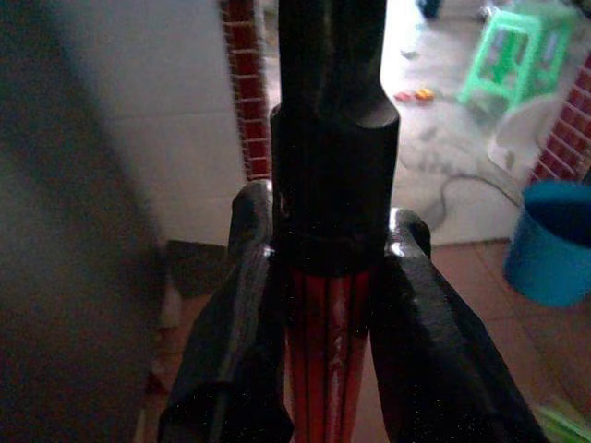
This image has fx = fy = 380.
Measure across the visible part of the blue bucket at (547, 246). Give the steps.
Actual size ≈ 32.7 cm
Endpoints: (547, 180), (547, 305)
Size in pixels = 305 - 180 = 125 px
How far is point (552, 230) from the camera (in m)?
1.044
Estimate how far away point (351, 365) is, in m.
0.095
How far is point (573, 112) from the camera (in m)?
1.063
